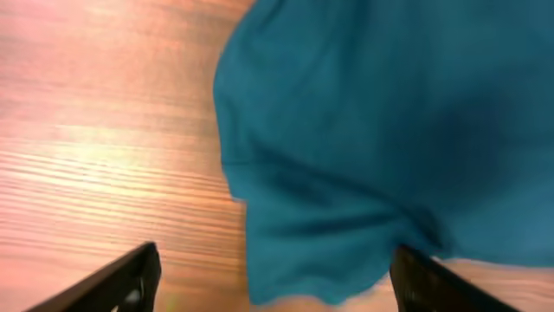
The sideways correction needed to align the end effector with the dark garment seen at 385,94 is 8.1 centimeters to the right.
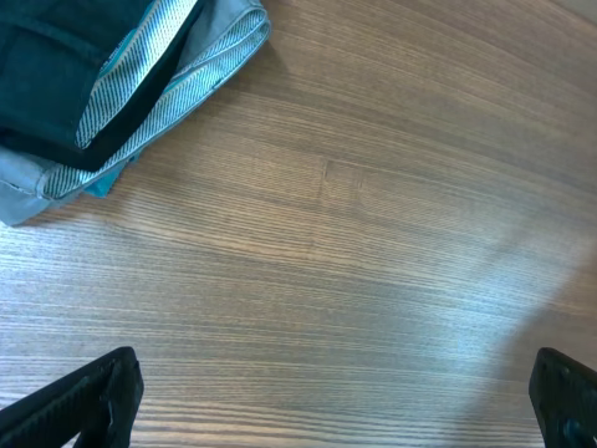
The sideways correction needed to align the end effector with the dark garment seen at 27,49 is 14.8 centimeters to the left.
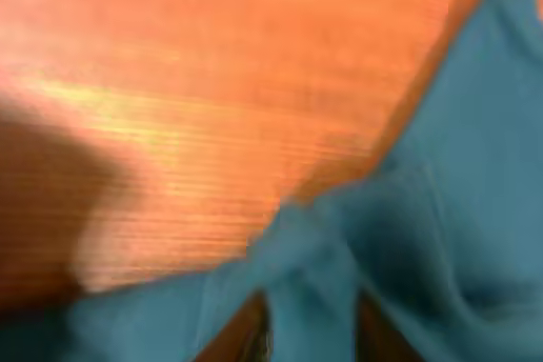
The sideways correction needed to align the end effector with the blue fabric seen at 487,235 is 9.2 centimeters to the right.
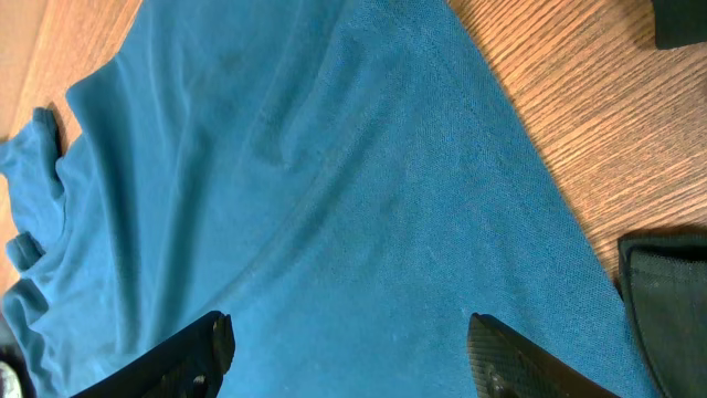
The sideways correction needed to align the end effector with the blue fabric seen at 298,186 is 3.7 centimeters to the left.
